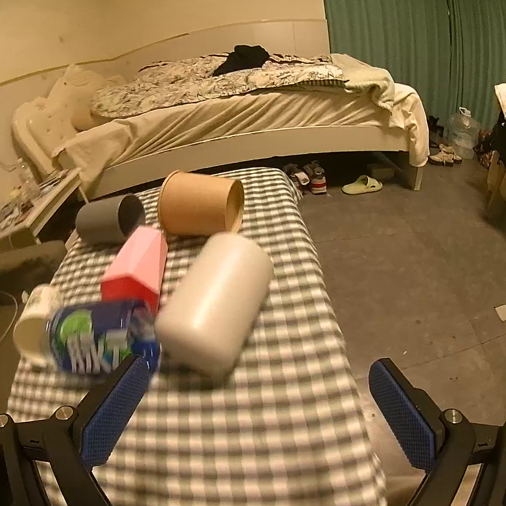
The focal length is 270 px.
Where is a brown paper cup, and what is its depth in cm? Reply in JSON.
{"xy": [200, 203], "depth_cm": 28.8}
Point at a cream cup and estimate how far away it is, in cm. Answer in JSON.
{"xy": [213, 302], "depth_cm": 18.6}
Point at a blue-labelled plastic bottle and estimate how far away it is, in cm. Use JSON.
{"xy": [101, 336], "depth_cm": 17.6}
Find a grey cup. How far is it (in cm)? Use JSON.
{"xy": [110, 218], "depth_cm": 31.5}
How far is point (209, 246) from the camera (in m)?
0.22
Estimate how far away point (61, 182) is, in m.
0.87
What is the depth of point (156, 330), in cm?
18.6
